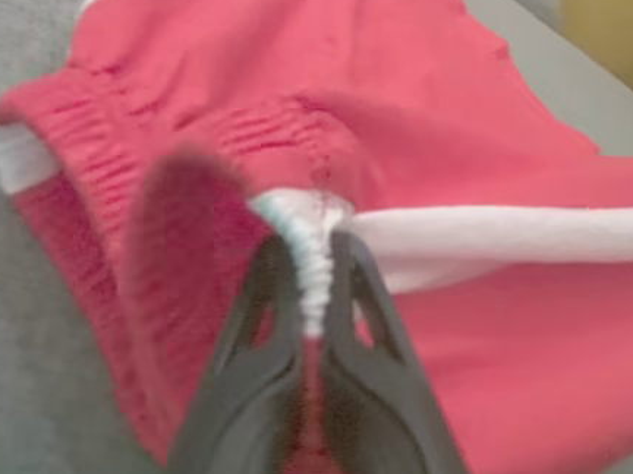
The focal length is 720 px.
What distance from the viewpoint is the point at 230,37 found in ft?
0.613

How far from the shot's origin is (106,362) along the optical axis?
0.158 m

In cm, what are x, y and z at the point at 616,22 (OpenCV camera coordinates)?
(33.0, -23.6, 77.3)

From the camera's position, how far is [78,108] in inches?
5.75

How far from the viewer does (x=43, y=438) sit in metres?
0.145

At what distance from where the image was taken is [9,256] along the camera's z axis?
0.154 m

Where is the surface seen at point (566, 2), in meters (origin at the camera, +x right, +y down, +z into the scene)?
(0.293, -0.276, 0.823)

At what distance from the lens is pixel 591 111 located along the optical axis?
0.493 meters

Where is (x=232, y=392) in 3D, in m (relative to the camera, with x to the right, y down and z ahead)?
(-0.009, 0.017, 0.077)

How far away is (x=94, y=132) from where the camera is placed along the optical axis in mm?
143

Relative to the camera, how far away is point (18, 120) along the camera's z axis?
5.89 inches

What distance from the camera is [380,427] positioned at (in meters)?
0.075
